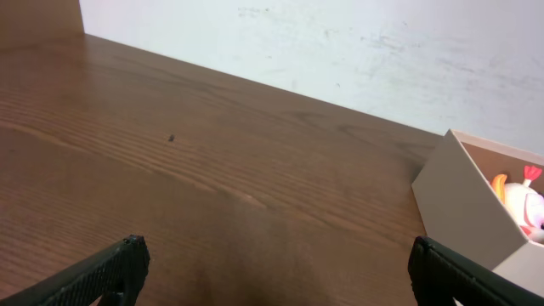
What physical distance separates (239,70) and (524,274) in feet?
1.846

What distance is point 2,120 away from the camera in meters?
0.347

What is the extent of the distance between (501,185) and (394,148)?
192 millimetres

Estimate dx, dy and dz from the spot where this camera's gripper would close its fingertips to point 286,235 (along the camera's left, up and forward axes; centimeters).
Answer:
(-1.5, -5.5, 20.1)

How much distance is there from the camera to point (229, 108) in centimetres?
49.4

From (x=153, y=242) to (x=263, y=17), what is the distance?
0.465 m

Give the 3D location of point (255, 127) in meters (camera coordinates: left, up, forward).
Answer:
(0.031, 0.042, 0.459)

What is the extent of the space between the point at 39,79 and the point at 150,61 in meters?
0.203

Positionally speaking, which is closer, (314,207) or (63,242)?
(63,242)

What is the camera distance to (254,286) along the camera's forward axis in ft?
0.801

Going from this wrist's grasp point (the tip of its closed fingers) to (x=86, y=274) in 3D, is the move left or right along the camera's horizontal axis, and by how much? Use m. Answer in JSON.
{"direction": "left", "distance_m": 0.045}

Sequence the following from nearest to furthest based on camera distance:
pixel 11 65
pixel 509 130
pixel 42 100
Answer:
pixel 42 100, pixel 11 65, pixel 509 130

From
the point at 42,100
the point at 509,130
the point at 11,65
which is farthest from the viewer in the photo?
the point at 509,130

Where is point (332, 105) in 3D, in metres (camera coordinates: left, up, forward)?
(-0.128, 0.104, 0.601)

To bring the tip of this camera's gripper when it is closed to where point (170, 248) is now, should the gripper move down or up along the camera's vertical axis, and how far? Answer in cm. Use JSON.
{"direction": "down", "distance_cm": 5.5}

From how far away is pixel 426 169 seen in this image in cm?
39.2

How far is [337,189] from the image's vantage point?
14.81 inches

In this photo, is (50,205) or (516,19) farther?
(516,19)

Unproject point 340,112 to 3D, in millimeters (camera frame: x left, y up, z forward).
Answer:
(-139, 86, 581)

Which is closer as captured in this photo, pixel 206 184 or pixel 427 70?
pixel 206 184

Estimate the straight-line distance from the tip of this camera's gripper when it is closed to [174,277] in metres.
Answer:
0.179

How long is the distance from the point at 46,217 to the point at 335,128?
0.434m

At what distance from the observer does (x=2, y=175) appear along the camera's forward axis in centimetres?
28.1

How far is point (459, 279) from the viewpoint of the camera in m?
0.069

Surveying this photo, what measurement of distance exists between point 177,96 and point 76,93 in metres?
0.153

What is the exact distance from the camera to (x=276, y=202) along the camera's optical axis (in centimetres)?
33.3

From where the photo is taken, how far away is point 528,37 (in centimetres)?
46.7
